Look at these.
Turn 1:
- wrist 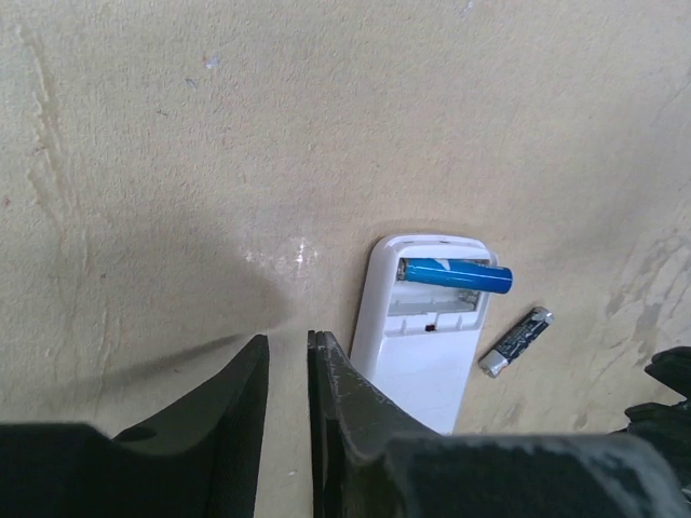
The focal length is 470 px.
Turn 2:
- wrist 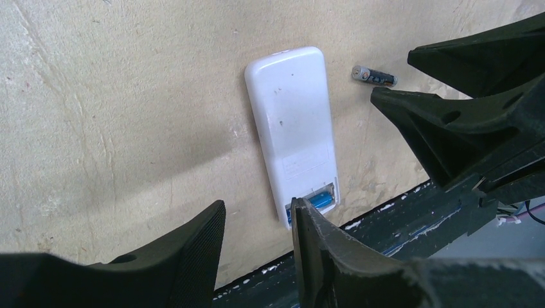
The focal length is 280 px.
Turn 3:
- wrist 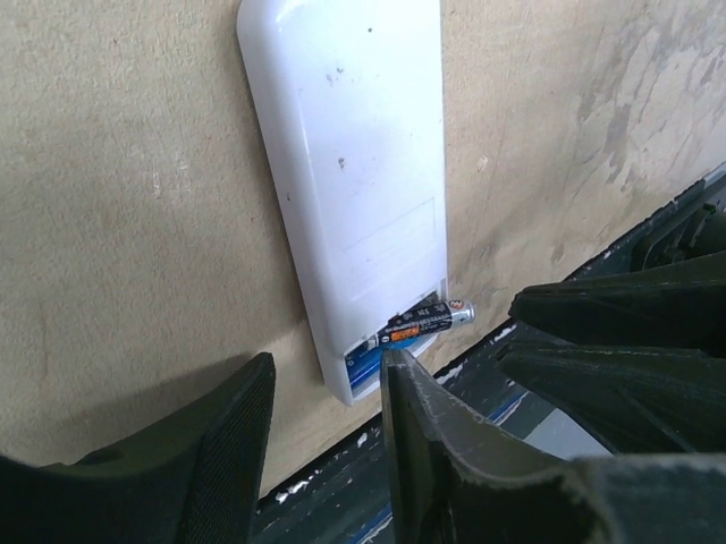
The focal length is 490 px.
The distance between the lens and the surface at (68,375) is 11.4 centimetres.
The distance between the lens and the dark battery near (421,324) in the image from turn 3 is 17.3 centimetres.
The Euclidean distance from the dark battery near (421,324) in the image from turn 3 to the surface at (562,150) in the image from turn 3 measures 12.4 centimetres.
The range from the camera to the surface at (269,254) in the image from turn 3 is 14.0 centimetres.
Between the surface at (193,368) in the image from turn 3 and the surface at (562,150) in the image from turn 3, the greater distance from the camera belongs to the surface at (562,150) in the image from turn 3.
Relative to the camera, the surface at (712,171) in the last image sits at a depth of 43.4 centimetres.
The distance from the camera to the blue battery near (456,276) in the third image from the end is 17.0 centimetres.
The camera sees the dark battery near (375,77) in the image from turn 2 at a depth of 21.4 centimetres.
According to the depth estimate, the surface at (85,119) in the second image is 14.6 centimetres from the camera.
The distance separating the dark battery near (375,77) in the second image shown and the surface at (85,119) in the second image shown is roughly 19.6 centimetres.
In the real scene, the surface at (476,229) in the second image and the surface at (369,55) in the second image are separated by 33.1 centimetres, point to point.
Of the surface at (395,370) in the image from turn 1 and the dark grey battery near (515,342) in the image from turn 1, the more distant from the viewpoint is the dark grey battery near (515,342) in the image from turn 1.
